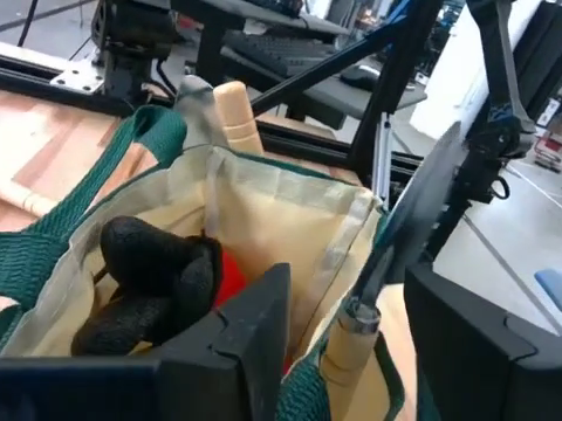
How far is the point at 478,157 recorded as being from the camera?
64.4cm

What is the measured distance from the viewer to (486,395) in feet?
0.20

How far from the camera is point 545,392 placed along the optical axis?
0.05m

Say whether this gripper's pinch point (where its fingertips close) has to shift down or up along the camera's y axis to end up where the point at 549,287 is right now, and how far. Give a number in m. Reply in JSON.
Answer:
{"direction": "down", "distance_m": 0.115}

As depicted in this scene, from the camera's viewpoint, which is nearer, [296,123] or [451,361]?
[451,361]

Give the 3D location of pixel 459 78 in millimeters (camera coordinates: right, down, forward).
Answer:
(2027, -1497, 4134)

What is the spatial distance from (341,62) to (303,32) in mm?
537

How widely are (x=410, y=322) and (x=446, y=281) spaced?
0.02 meters

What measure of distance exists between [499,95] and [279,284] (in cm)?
68.7

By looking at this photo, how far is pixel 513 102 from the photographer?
605 mm

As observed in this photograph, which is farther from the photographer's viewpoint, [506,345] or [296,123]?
[296,123]

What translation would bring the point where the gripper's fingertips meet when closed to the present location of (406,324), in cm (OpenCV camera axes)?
(9.7, 8.6, 23.4)

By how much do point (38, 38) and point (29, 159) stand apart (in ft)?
11.93

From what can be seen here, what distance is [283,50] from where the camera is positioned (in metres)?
0.81

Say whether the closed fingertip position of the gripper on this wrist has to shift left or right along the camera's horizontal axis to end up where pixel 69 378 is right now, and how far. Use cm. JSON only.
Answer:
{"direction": "left", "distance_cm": 4.0}

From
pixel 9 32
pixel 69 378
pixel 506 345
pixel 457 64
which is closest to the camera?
pixel 69 378

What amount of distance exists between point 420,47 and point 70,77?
48.2 centimetres

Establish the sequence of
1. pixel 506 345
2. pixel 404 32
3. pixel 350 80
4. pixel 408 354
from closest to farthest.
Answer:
pixel 506 345 < pixel 408 354 < pixel 404 32 < pixel 350 80

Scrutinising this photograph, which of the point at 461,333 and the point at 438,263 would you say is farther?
the point at 438,263

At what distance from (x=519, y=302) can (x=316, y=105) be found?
1.92m

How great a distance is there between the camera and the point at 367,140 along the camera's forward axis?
587mm

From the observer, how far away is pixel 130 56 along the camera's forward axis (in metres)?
0.51

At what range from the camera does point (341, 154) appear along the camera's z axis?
0.62m

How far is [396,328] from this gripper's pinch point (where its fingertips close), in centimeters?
25.7

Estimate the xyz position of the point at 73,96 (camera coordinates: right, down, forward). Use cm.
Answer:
(-26.8, -14.8, 51.6)

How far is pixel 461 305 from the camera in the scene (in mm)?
75

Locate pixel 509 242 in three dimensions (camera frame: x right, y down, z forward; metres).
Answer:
(1.662, 0.234, 2.602)
